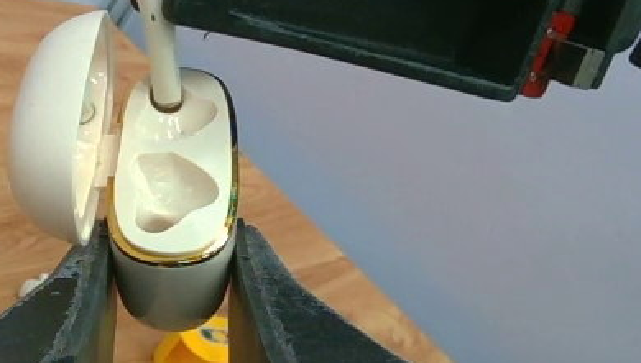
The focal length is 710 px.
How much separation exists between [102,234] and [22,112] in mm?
26

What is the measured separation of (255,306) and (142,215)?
30 mm

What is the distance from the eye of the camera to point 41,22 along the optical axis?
729 mm

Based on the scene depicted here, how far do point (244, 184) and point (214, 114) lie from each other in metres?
0.607

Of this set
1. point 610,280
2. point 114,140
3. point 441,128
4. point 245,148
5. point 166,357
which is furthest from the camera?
point 245,148

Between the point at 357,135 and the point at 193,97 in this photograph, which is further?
the point at 357,135

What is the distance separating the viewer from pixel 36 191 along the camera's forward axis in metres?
0.105

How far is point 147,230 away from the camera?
0.385ft

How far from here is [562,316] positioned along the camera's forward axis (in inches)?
28.66

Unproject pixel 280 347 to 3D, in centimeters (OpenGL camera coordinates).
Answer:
(-0.5, -2.0, -8.5)

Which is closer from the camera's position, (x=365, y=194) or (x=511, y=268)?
(x=511, y=268)

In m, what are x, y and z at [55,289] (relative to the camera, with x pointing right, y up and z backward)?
(-0.039, -0.016, -0.101)

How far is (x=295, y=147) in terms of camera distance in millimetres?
823

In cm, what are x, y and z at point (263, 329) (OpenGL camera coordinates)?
(-0.8, -1.9, -9.1)

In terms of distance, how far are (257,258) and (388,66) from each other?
5.3cm

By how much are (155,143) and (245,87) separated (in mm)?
726

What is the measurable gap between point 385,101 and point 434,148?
7.2 cm

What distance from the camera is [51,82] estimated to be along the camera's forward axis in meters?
0.109

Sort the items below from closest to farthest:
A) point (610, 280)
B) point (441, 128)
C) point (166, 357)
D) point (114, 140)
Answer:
point (114, 140)
point (166, 357)
point (610, 280)
point (441, 128)

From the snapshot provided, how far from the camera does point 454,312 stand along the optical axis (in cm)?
76.7

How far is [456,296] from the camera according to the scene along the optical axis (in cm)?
76.4

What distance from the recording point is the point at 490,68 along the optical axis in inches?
6.39

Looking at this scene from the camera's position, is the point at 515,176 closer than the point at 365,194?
Yes
